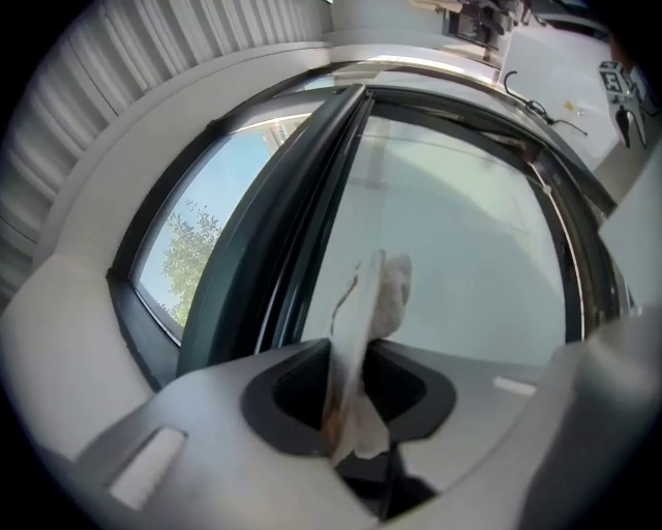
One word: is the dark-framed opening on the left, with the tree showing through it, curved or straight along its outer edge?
Curved
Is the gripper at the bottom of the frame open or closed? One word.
Closed
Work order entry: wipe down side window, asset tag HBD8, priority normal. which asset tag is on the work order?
Asset tag HBD8
How far off is pixel column 396, row 218 from the cloth seen at column 370, row 312 in inches?
approximately 8.7 inches
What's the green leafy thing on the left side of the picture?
It's a tree seen through the glass.
How far away from the viewer does the cloth seen at column 370, row 312 sit in inches?
approximately 3.8 inches
What's the distance between pixel column 358, row 249 and pixel column 437, row 150 in inches?
approximately 16.6 inches
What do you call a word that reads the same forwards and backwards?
It's called a palindrome.
What's the range from the camera to pixel column 396, row 218 in inches?
approximately 10.5 inches
